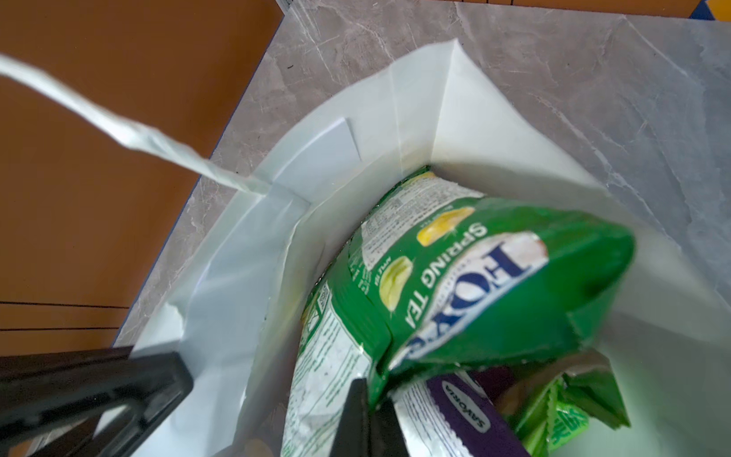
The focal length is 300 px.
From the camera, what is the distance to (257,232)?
0.372 ft

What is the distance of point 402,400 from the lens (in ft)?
0.314

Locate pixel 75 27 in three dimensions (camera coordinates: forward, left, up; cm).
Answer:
(35.9, 34.8, 22.7)

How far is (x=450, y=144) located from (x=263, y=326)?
0.109 meters

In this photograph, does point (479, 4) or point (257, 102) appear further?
point (257, 102)

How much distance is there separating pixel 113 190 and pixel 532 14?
0.634 m

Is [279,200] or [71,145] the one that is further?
[71,145]

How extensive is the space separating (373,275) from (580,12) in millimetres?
471

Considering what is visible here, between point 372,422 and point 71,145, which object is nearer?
point 372,422

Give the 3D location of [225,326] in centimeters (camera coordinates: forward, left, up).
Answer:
(11.3, 5.2, -3.4)

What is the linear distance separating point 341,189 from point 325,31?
0.481m

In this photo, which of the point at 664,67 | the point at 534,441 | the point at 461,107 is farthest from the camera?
the point at 664,67

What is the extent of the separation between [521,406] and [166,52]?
1.891ft

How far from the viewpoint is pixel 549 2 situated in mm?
404

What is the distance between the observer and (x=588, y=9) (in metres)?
0.391

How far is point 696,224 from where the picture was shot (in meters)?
0.285

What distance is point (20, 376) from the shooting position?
7.8 cm

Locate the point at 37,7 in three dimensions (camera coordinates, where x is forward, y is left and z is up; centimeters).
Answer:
(33.0, 36.2, 22.9)

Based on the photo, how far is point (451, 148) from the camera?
0.125 metres

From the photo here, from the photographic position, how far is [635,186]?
1.013 ft

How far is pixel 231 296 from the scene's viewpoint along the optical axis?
0.113 m

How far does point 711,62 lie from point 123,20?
0.701 metres

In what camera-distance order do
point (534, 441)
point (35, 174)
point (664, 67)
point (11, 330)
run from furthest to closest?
point (11, 330)
point (35, 174)
point (664, 67)
point (534, 441)
